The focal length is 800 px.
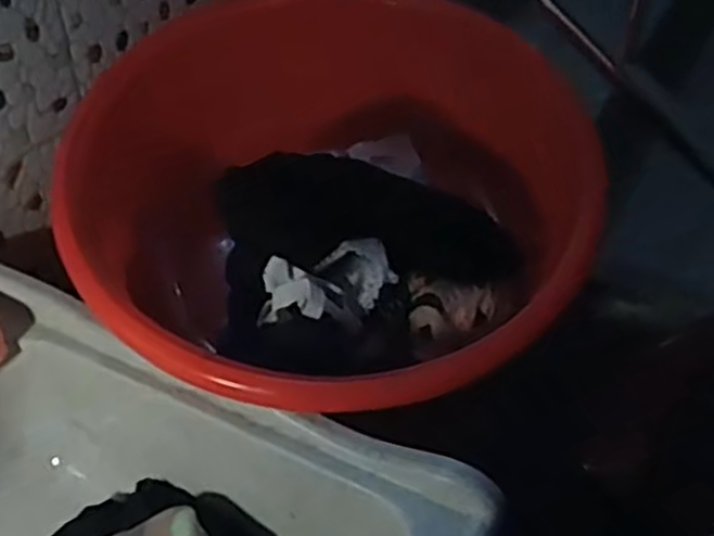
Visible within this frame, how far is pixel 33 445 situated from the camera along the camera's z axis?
771 mm

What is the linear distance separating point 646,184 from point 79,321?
2.042 feet

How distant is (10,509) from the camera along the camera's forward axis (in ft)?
2.494

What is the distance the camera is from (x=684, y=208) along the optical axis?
0.895m

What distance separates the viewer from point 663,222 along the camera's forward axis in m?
0.923

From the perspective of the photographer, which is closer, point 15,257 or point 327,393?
point 327,393

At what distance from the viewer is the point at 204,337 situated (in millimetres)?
846

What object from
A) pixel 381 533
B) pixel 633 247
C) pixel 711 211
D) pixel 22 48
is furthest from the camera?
pixel 633 247

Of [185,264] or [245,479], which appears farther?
[185,264]

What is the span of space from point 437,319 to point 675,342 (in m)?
0.374

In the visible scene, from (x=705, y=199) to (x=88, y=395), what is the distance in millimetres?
669

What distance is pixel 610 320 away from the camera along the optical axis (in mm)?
1008

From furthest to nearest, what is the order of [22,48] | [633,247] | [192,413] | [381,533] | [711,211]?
[633,247] → [711,211] → [22,48] → [192,413] → [381,533]

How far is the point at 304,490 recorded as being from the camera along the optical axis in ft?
2.140

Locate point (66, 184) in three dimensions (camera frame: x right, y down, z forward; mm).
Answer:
(-280, -80, 771)

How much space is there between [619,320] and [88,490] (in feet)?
2.129

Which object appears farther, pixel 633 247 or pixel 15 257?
pixel 633 247

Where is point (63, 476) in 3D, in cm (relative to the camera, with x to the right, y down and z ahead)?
(-28.5, 20.3, 77.7)

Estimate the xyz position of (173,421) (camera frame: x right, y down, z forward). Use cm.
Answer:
(-16.1, 13.5, 70.1)

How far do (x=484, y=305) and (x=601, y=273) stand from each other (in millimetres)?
293

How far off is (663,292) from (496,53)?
36.3cm

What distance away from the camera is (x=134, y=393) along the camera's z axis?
703mm

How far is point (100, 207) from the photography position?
0.847m
